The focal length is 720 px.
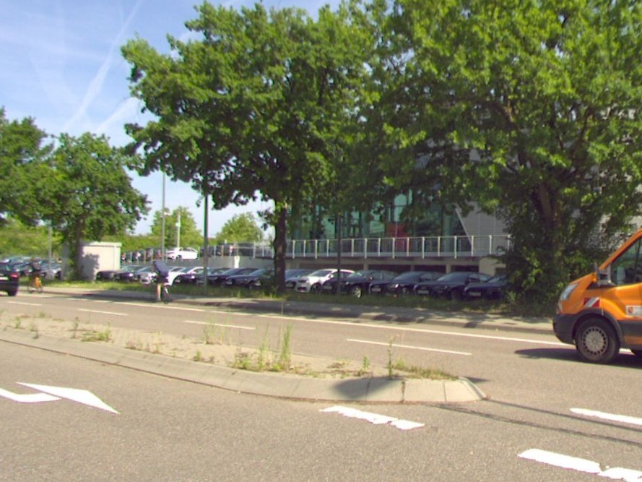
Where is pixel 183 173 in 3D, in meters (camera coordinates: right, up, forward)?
(-4.91, 2.37, 27.41)

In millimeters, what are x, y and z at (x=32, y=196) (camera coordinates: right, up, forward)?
(-15696, 2383, 43094)

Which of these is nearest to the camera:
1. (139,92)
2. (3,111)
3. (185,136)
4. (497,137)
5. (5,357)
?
(5,357)

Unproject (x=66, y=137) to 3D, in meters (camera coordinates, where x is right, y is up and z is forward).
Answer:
(-14.78, 5.94, 45.73)

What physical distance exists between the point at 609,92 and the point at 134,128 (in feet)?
61.1

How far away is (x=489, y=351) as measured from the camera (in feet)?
40.8

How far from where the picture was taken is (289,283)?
1341 inches

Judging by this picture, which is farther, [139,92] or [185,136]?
[139,92]

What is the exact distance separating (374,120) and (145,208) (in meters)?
26.7

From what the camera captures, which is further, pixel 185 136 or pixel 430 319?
pixel 185 136

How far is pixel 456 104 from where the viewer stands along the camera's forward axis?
1998 centimetres

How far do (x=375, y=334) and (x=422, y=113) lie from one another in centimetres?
741

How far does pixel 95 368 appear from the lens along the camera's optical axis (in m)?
9.92

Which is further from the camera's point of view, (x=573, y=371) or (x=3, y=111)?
(x=3, y=111)

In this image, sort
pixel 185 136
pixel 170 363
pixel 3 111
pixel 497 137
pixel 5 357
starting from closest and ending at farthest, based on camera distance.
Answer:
pixel 170 363, pixel 5 357, pixel 497 137, pixel 185 136, pixel 3 111

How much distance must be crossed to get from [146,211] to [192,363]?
37.4 meters

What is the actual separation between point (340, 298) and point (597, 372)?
21.6m

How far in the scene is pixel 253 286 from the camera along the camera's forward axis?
1405 inches

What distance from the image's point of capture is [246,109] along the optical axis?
25.7m

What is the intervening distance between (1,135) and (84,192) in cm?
2088

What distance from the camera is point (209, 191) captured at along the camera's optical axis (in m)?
31.8

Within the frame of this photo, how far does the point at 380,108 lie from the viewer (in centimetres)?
1969

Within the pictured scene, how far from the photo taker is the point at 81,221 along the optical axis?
4620cm
